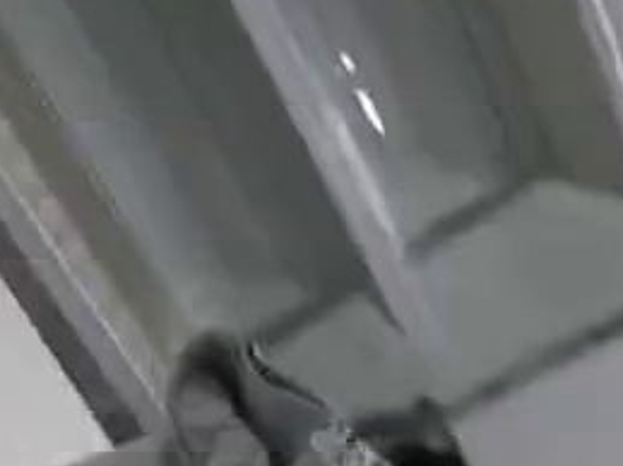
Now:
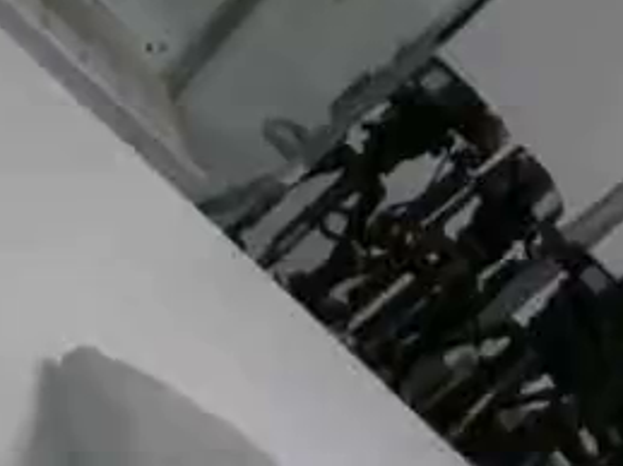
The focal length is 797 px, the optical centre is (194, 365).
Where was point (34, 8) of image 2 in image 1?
[105, 296]
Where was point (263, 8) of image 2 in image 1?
[301, 336]
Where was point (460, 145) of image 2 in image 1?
out of view
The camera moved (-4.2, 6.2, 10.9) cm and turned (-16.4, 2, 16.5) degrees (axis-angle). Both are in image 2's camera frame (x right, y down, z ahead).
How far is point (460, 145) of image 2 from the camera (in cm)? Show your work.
In image 1: out of view, so can't triangulate
Estimated depth ≈ 107.4 cm
